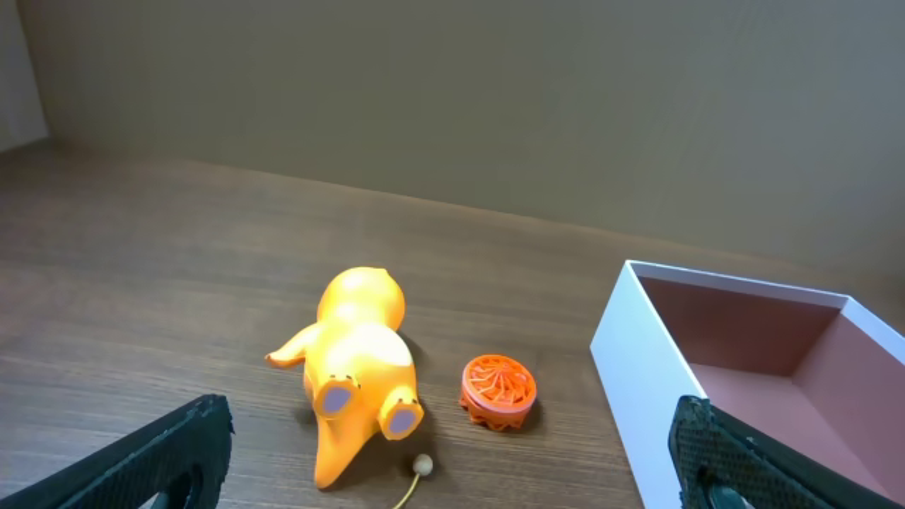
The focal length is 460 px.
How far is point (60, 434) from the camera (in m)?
0.25
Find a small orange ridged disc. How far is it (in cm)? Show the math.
Location: (498, 398)
Edges: (462, 377), (530, 406)
Size in pixels = √((530 - 462)² + (406 - 377)²) = 74 px
True size ≈ 4.9 cm
Distance = focal length × true size / size in pixels = 460 × 4.9 / 74 = 30.5 cm
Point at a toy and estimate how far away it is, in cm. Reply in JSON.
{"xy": [349, 348], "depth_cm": 25.2}
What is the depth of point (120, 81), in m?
0.57
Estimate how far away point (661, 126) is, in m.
0.57
